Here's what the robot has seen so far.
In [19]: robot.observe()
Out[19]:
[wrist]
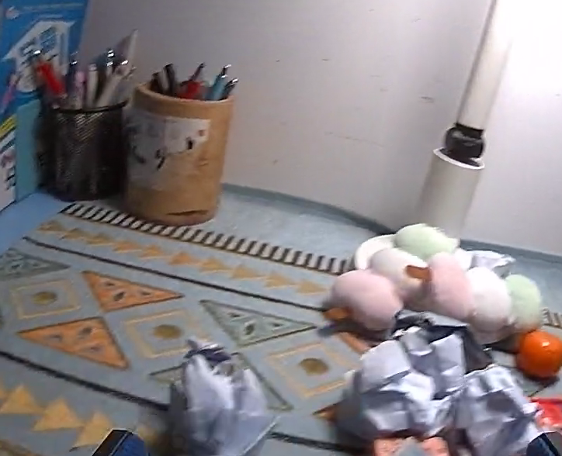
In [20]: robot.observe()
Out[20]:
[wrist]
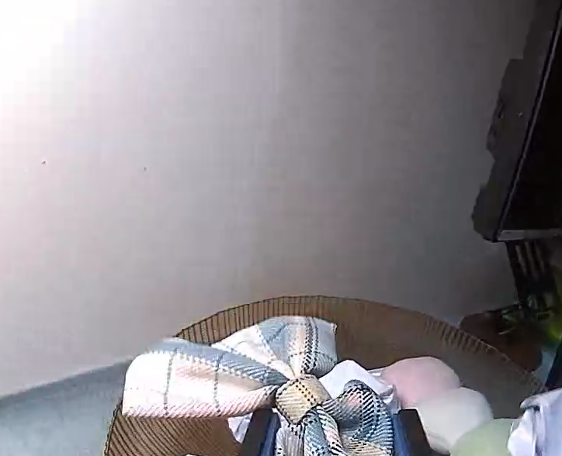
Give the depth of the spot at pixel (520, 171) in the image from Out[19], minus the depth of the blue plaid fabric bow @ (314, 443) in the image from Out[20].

0.354 meters

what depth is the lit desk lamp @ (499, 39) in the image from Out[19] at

approx. 0.344 meters

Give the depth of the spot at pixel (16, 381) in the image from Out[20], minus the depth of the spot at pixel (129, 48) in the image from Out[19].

-0.204 meters

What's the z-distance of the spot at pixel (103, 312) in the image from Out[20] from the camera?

approx. 0.281 meters

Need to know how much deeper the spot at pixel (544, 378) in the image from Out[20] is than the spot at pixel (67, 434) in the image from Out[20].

approx. 0.122 meters

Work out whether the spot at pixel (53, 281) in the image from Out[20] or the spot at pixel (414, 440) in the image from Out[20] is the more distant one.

the spot at pixel (53, 281) in the image from Out[20]

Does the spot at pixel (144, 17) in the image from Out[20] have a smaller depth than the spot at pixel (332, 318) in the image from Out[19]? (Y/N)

Y

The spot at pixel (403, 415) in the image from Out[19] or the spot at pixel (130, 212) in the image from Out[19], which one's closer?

the spot at pixel (403, 415) in the image from Out[19]

